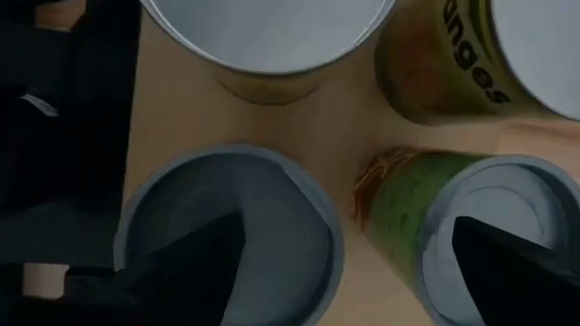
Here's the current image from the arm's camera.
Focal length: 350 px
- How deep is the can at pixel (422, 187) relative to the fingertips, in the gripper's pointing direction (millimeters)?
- 14 mm
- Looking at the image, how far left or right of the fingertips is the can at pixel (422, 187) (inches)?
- 1.0 in right
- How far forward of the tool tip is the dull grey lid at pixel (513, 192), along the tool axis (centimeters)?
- 1.3 cm
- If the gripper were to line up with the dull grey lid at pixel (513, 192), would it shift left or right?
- right
